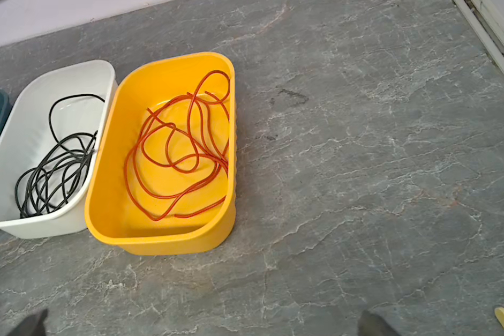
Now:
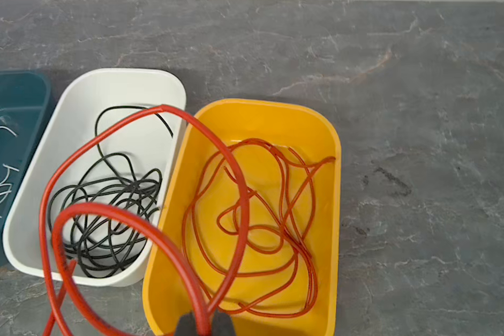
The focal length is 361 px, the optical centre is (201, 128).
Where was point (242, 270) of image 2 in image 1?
[176, 192]
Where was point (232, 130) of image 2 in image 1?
[155, 90]
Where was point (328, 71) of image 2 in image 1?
[237, 33]
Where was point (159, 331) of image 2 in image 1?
[98, 233]
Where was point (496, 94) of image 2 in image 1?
[370, 12]
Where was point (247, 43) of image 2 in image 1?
[172, 32]
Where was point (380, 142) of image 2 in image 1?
[282, 71]
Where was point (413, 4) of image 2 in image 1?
out of view
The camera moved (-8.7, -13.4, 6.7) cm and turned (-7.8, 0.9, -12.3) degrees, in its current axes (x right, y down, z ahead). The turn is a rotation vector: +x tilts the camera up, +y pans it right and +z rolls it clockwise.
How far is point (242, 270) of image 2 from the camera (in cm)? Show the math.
In image 1: (176, 192)
Lens distortion: small, but non-square pixels can throw off triangulation
Depth by eye: about 37.5 cm
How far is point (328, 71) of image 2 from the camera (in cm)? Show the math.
In image 1: (237, 33)
Lens distortion: small, but non-square pixels can throw off triangulation
Depth by eye: about 49.7 cm
